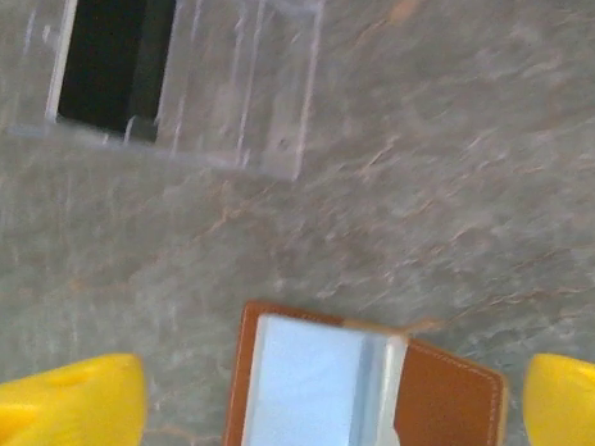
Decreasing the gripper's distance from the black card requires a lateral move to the left.
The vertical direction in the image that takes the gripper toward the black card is up.
